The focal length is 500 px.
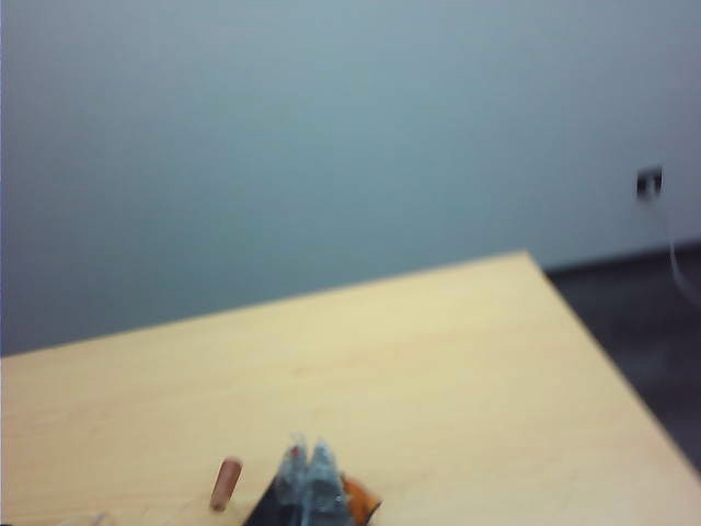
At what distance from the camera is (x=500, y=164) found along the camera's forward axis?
1820 mm

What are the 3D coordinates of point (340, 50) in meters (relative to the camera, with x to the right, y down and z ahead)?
(-0.053, -0.675, 1.602)

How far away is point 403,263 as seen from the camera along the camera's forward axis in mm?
1963

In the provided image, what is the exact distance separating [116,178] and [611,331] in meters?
1.800

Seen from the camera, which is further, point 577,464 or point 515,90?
point 515,90

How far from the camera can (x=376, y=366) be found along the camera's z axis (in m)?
0.602

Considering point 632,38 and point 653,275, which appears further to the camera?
point 653,275

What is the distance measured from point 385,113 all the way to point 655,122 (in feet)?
3.210

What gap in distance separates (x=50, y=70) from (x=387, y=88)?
108.0cm

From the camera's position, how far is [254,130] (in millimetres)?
1691

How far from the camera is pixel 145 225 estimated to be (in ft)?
5.995

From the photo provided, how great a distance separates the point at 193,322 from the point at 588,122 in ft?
5.164

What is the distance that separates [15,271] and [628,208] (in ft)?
7.842

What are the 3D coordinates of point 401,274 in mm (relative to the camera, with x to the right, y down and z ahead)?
(178, 52, 1982)

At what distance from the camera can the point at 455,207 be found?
1.877m

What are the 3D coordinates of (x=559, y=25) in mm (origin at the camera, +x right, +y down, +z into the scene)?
(660, -769, 1633)

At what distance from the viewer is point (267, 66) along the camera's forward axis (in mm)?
1606

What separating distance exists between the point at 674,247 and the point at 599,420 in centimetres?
187.6

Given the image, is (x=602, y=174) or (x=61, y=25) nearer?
(x=61, y=25)

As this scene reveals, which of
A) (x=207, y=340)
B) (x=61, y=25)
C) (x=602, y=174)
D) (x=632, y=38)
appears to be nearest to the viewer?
(x=207, y=340)

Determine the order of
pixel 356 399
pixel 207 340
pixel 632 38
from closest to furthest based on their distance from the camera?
pixel 356 399, pixel 207 340, pixel 632 38

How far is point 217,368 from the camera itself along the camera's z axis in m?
0.672

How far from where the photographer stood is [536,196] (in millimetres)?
1886
